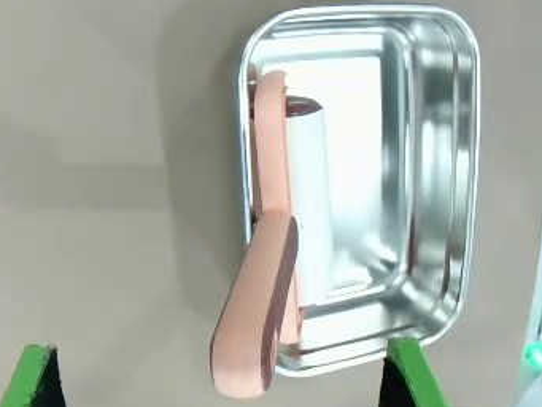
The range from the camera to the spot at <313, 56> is 12.0 inches.
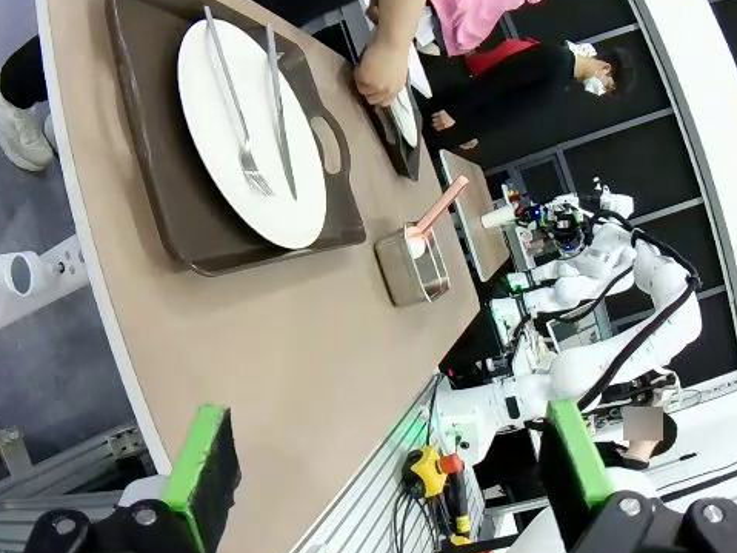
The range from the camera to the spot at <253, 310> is 19.4 inches.
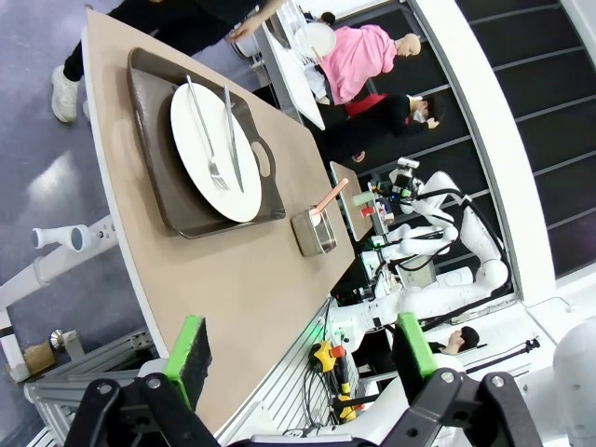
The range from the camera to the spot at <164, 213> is 15.4 inches.
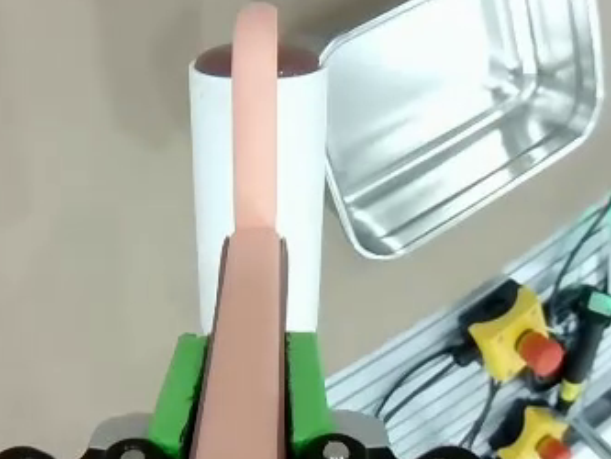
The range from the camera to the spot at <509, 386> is 32.4 inches.
